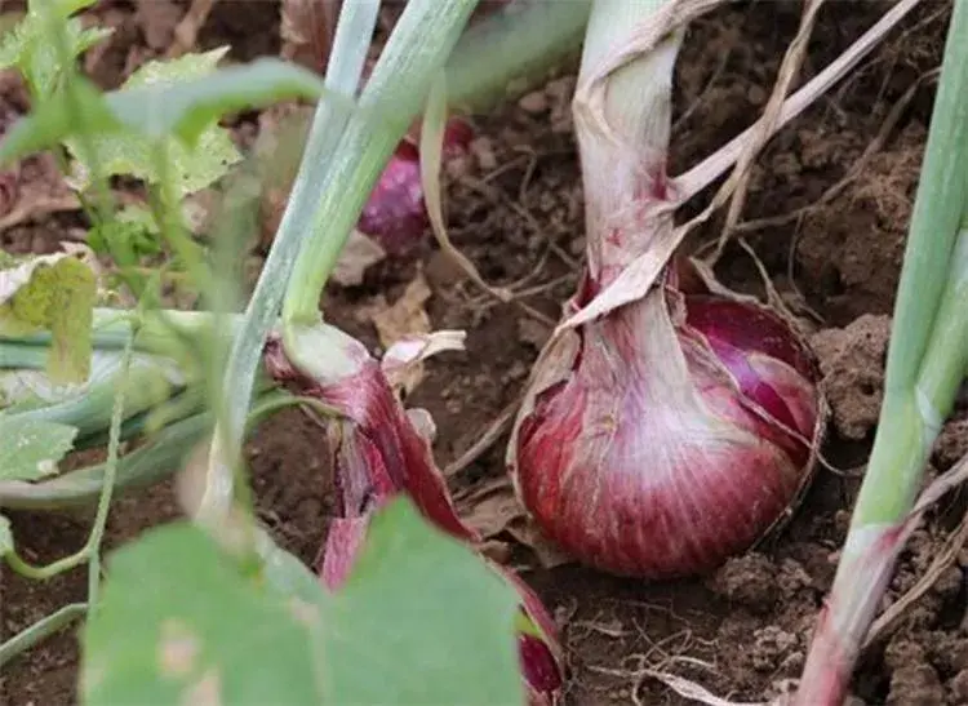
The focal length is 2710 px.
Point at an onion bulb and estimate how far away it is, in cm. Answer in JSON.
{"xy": [669, 430], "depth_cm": 66.4}
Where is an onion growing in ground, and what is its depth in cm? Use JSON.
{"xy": [407, 192], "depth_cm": 81.6}
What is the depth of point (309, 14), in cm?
81.8
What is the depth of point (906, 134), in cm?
76.8
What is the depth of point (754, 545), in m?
0.677
